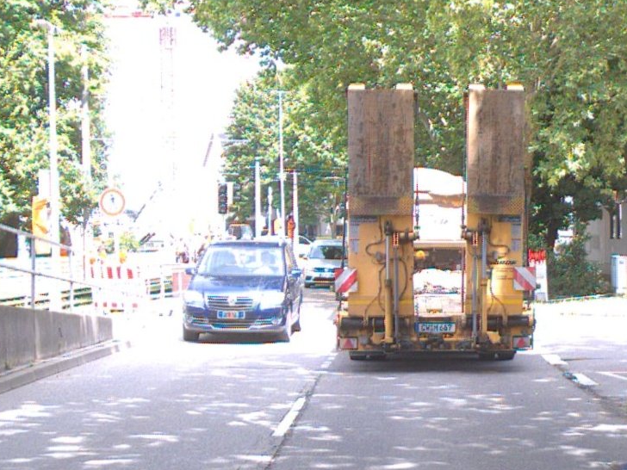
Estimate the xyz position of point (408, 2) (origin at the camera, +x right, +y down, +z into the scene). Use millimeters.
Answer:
(2666, -6219, 38960)

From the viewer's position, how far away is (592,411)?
13165 millimetres

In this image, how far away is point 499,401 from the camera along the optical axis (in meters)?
14.2

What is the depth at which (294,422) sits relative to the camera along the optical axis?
1265cm

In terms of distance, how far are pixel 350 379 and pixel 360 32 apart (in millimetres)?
27527

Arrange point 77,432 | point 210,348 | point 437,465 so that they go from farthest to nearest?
point 210,348 > point 77,432 > point 437,465

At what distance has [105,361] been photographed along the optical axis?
19.0m

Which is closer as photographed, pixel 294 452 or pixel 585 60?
pixel 294 452

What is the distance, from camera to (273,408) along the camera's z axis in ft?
44.9

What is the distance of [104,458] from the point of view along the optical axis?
10.4 m

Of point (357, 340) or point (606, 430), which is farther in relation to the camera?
point (357, 340)

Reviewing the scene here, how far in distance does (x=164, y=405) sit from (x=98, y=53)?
4968cm

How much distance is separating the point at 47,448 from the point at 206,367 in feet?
24.7

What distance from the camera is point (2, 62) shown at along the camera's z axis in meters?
57.8

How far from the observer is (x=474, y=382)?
16.1 metres

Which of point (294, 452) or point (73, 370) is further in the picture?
point (73, 370)

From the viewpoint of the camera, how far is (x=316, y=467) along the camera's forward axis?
1009 cm

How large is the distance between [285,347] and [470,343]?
515 cm

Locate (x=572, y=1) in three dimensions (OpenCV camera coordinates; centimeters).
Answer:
(622, -537, 3308)

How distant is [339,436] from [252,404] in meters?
2.66

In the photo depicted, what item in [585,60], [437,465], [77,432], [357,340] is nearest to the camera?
[437,465]

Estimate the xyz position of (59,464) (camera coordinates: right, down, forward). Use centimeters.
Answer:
(-179, 156, 1009)

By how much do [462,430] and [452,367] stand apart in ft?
21.1
